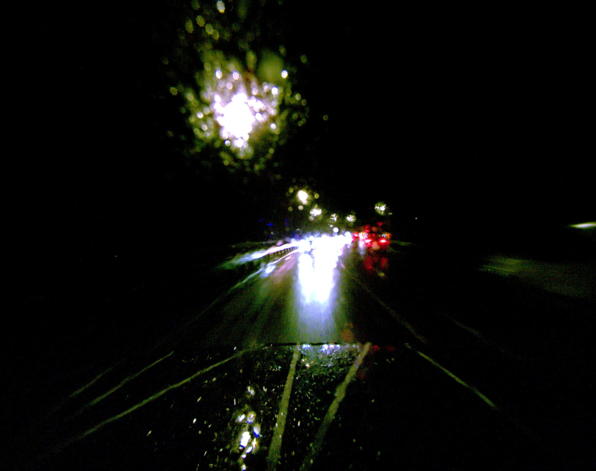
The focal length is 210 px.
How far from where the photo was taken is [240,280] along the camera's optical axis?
766cm

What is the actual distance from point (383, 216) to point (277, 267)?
64774 millimetres

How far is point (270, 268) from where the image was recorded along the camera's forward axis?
11.0m

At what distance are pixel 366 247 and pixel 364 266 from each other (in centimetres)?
625

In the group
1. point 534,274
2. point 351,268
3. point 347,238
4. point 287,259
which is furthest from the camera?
point 347,238

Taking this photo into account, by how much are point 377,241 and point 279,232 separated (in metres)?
22.2

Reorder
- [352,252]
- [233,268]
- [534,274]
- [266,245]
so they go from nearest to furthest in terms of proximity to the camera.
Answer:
[534,274], [233,268], [352,252], [266,245]

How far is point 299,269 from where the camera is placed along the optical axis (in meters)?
10.0

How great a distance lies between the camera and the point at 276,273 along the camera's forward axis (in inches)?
370

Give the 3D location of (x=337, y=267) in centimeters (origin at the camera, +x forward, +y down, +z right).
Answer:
(1044, 146, 192)

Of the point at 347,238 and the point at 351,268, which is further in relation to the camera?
the point at 347,238

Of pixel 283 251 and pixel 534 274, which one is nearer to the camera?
pixel 534 274

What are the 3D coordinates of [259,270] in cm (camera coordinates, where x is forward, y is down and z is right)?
(989, 153, -187)

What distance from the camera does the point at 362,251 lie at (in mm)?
18723

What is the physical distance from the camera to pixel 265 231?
3634 cm

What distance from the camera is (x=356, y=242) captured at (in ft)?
105

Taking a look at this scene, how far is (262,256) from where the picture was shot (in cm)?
1175

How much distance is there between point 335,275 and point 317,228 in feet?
35.8

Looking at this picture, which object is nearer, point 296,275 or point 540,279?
point 540,279

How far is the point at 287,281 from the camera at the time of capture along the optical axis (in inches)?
299

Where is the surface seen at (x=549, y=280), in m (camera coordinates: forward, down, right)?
(3.43, 0.70, 4.10)

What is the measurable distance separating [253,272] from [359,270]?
470 centimetres

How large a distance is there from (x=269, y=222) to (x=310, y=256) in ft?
73.9
